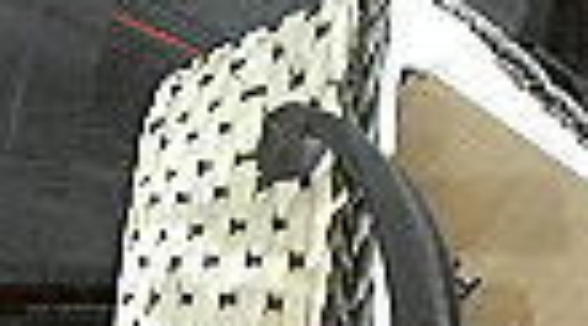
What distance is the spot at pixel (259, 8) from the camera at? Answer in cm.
about 95.5 cm
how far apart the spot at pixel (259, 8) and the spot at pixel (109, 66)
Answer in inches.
about 12.9 in
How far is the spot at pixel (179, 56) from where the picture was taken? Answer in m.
about 0.849 m
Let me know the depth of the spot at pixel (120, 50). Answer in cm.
about 77.8 cm
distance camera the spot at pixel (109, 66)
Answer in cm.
about 76.8 cm
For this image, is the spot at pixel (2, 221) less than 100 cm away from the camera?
yes
